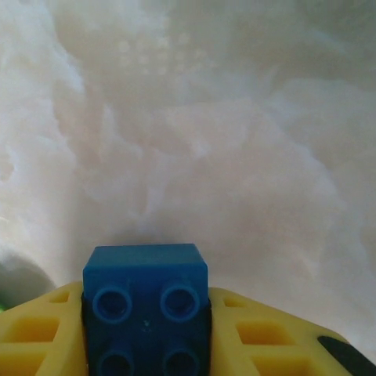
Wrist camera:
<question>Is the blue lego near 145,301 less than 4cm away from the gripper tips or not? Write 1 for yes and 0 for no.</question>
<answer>1</answer>
